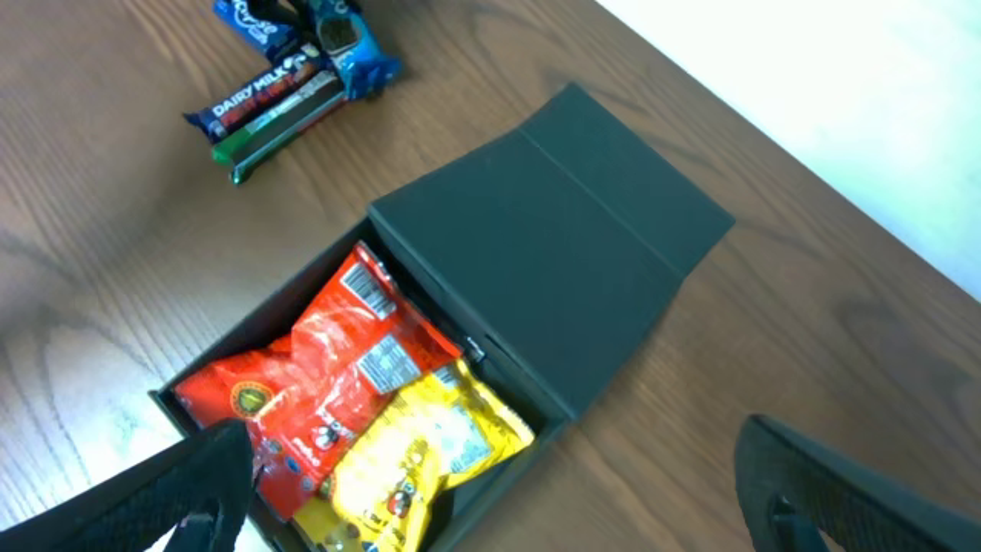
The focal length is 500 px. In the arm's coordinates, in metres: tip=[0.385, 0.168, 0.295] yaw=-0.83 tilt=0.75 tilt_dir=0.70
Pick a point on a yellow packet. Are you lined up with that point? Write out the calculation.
Yellow packet: at (448, 431)
Going straight down, the gripper lands at: (471, 442)
Offset right in the image ≈ -0.015 m
Offset up in the image ≈ 0.007 m
Image right, in the arm's axes = (cos(yaw), sin(yaw)) = (cos(-0.83), sin(-0.83)) = (0.675, -0.738)
Image up, in the arm's axes = (-sin(yaw), cos(yaw)) = (0.738, 0.675)
Move = offset right × image right + offset up × image up = -0.015 × (0.675, -0.738) + 0.007 × (0.738, 0.675) = (-0.005, 0.016) m
Target = tip + move = (0.385, 0.168) + (-0.005, 0.016) = (0.380, 0.184) m
Distance to move = √((-0.005)² + 0.016²) = 0.017 m
Lined up (within 0.02 m)? 0.017 < 0.02, so yes
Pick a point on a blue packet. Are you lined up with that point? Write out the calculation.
Blue packet: at (365, 68)
Going straight down, the gripper lands at: (471, 442)
Offset right in the image ≈ -0.097 m
Offset up in the image ≈ 0.306 m
Image right, in the arm's axes = (cos(yaw), sin(yaw)) = (cos(-0.83), sin(-0.83)) = (0.675, -0.738)
Image up, in the arm's axes = (-sin(yaw), cos(yaw)) = (0.738, 0.675)
Move = offset right × image right + offset up × image up = -0.097 × (0.675, -0.738) + 0.306 × (0.738, 0.675) = (0.160, 0.278) m
Target = tip + move = (0.385, 0.168) + (0.160, 0.278) = (0.545, 0.446) m
Distance to move = √(0.160² + 0.278²) = 0.321 m
Lined up (within 0.02 m)? 0.321 ≥ 0.02, so no
